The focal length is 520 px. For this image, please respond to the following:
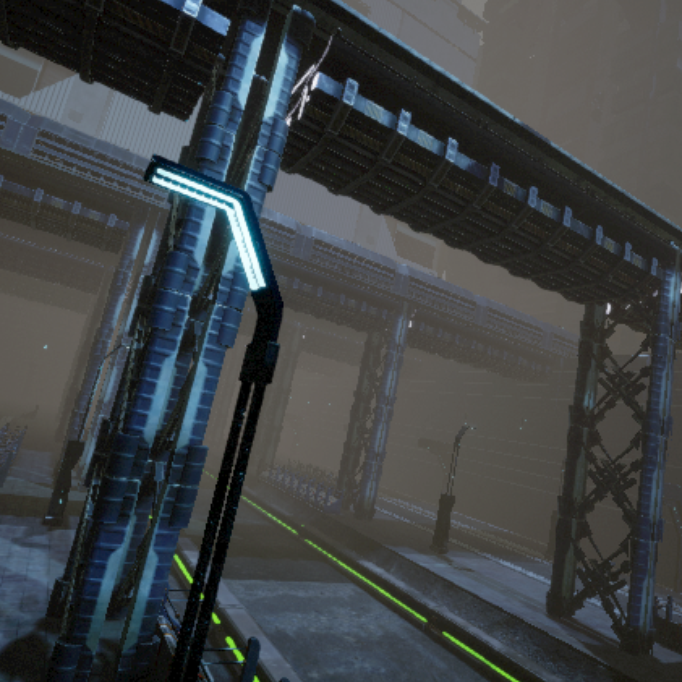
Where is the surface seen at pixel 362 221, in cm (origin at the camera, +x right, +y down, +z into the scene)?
(249, -1336, 5739)

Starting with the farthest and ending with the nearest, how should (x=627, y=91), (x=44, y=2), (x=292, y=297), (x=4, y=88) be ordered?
(x=627, y=91) → (x=4, y=88) → (x=292, y=297) → (x=44, y=2)

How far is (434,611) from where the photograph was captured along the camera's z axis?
51.7ft

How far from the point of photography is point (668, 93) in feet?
151

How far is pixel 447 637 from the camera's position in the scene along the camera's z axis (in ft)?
49.9

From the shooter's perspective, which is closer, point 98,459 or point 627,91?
point 98,459

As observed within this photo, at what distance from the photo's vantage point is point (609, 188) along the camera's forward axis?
1355cm

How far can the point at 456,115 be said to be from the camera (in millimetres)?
11386

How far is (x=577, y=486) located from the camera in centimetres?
1675

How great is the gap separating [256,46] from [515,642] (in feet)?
54.1

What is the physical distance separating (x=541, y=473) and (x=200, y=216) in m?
31.0

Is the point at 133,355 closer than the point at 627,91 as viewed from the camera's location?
Yes

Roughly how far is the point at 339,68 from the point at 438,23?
65.0 m

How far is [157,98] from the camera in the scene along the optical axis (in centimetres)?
1050

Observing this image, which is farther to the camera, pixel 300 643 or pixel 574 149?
pixel 574 149

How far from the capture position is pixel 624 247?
14.4 meters

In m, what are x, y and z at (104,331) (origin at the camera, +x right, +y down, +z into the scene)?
(-9.61, -0.42, 21.89)

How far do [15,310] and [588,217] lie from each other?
7608cm

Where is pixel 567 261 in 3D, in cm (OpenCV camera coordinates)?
(647, -226, 1431)

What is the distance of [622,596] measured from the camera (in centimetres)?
2083

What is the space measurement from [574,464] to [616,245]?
7.26 metres

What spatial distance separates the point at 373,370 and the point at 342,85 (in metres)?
20.3

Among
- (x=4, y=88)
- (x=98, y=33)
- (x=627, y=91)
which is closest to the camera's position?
(x=98, y=33)
